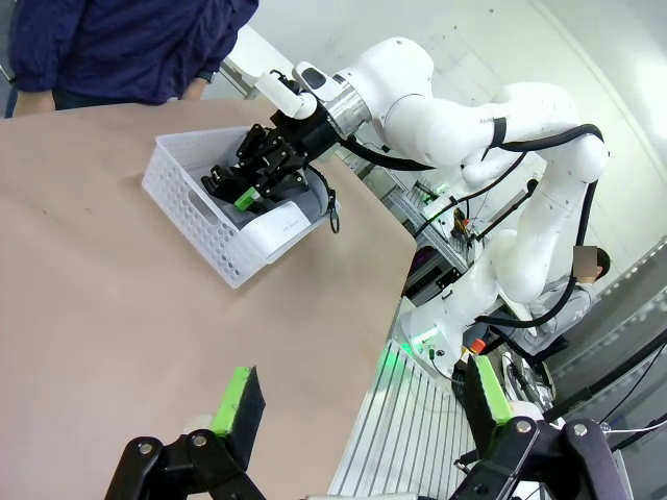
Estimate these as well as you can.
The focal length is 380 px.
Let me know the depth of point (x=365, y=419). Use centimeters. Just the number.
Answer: 67.5
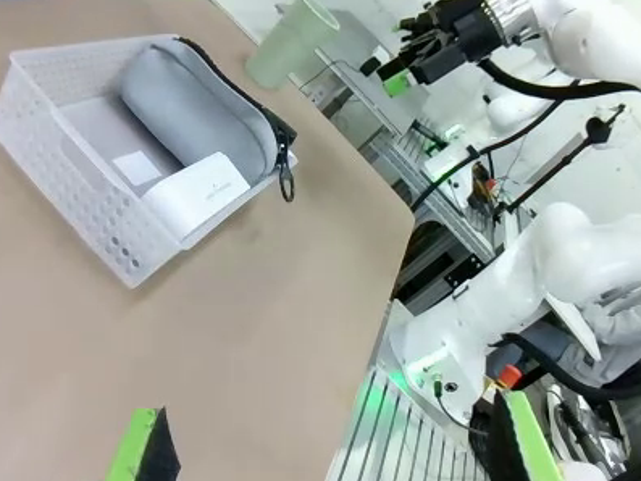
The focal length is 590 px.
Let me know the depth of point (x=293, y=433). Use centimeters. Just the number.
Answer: 49.3
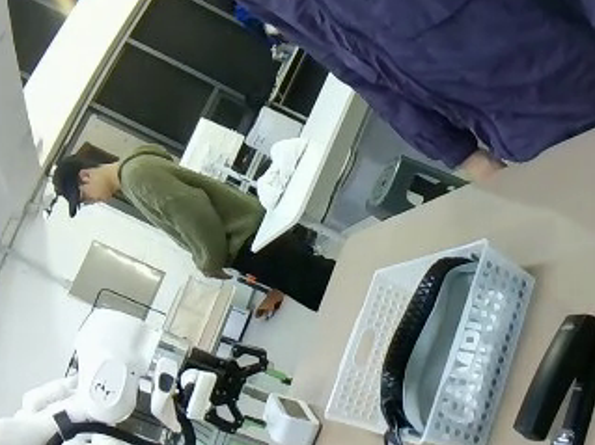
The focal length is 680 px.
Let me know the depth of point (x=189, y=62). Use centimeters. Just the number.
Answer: 662.4
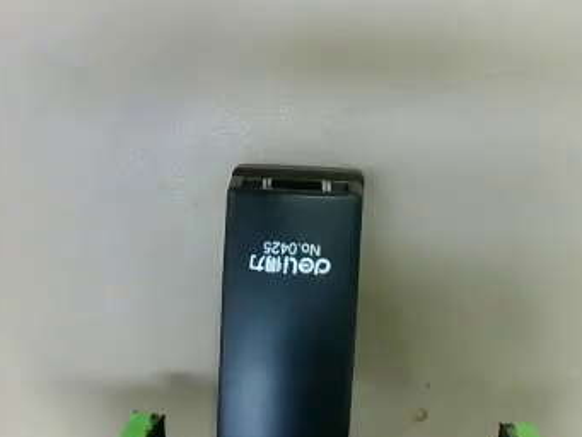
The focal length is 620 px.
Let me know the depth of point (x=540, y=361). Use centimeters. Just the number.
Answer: 16.2
